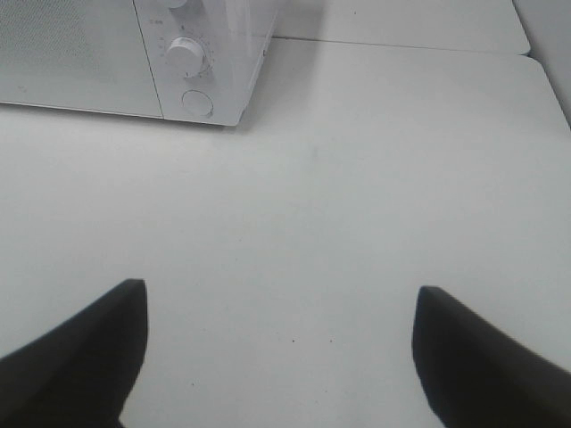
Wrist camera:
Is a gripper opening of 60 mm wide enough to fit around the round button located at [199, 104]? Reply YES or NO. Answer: YES
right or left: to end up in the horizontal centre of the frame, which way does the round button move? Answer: right
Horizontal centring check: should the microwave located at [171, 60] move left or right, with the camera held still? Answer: right
